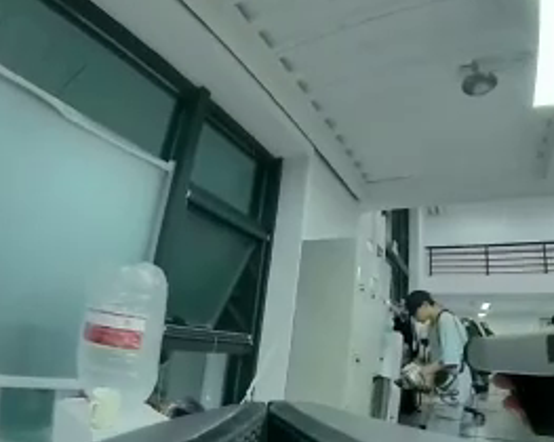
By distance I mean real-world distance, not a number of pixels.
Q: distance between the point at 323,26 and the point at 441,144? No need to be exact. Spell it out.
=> one hundred fifty-four centimetres
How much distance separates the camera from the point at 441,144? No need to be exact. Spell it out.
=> two hundred sixty-five centimetres
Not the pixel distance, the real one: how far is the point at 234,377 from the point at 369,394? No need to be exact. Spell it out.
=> ninety-nine centimetres
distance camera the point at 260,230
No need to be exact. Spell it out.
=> two hundred thirty-five centimetres
